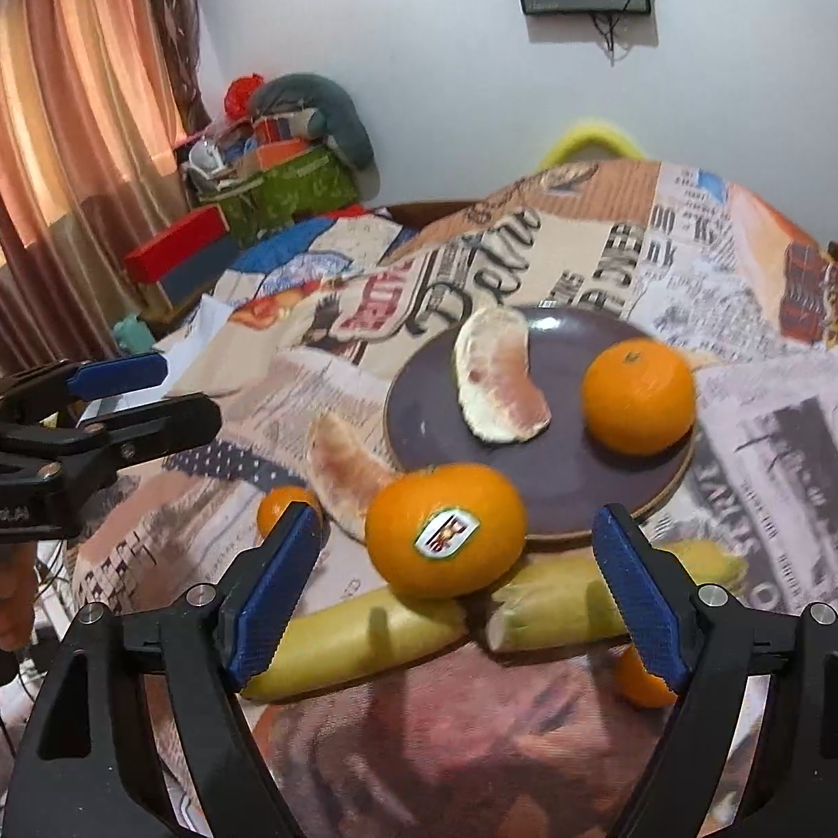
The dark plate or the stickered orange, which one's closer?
The stickered orange.

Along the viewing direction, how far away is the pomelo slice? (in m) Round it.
0.26 m.

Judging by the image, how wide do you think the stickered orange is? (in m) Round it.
0.06 m.

